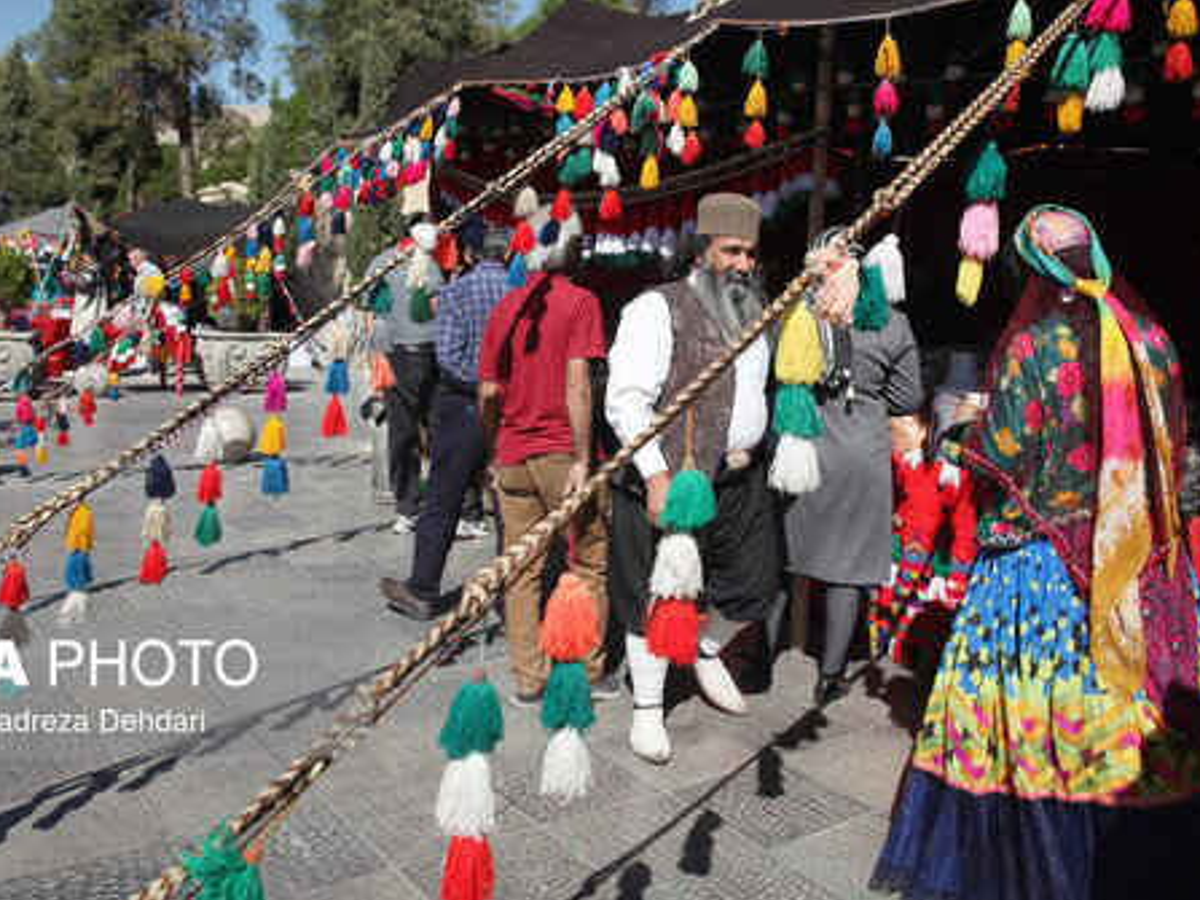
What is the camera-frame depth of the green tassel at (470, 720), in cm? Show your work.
Edges: (469, 680), (469, 755)
Physical size across the view ≈ 13.7 cm
Size in pixels = 755 − 680 = 75 px
Focal length ≈ 1020 px
Distance = focal length × physical size ÷ size in pixels = 1020 × 13.7 ÷ 75 = 186.3 cm
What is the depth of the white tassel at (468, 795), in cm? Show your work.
Edges: (475, 752), (475, 837)
Physical size across the view ≈ 15.3 cm
Size in pixels = 837 − 752 = 85 px
Distance = focal length × physical size ÷ size in pixels = 1020 × 15.3 ÷ 85 = 183.6 cm
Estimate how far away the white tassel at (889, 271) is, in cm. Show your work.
Edges: (885, 235), (899, 303)
Physical size across the view ≈ 24.0 cm
Size in pixels = √((899 − 885)² + (303 − 235)²) = 69 px
Distance = focal length × physical size ÷ size in pixels = 1020 × 24.0 ÷ 69 = 354.8 cm
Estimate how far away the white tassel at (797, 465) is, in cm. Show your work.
Edges: (791, 434), (791, 495)
Physical size across the view ≈ 16.5 cm
Size in pixels = 495 − 434 = 61 px
Distance = focal length × physical size ÷ size in pixels = 1020 × 16.5 ÷ 61 = 275.9 cm
